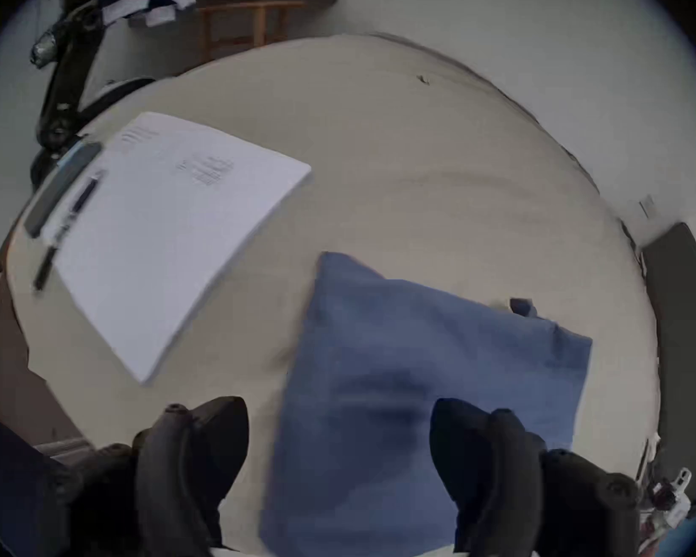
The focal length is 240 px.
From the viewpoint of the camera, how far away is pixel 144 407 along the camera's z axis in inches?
4.05

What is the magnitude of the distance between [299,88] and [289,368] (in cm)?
37.5

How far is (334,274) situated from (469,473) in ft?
0.454

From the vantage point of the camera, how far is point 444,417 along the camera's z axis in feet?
0.289

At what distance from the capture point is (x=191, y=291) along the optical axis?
14.0 cm

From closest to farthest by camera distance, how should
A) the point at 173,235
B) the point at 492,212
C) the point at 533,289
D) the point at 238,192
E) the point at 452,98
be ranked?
the point at 173,235 → the point at 238,192 → the point at 533,289 → the point at 492,212 → the point at 452,98

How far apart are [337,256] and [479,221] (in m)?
0.183

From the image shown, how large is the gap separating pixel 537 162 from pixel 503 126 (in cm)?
12.9

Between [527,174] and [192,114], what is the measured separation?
57.1 centimetres

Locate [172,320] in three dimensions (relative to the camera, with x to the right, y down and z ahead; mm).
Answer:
(-115, 26, 129)

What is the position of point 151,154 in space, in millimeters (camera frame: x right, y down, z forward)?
(-205, -136, 177)

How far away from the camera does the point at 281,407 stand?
0.128 metres

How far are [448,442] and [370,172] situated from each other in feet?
0.771

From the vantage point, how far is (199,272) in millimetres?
146

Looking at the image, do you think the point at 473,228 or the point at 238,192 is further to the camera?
the point at 473,228

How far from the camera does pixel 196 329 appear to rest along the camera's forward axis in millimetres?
134

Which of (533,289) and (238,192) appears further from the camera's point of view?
(533,289)

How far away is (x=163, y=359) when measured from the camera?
0.119m

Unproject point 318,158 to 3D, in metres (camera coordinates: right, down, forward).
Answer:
(-0.029, -0.121, 0.223)

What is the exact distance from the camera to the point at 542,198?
34.6cm

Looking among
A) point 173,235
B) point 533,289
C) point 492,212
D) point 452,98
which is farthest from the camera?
point 452,98

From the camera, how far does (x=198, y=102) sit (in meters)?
0.230

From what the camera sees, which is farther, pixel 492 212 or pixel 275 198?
pixel 492 212
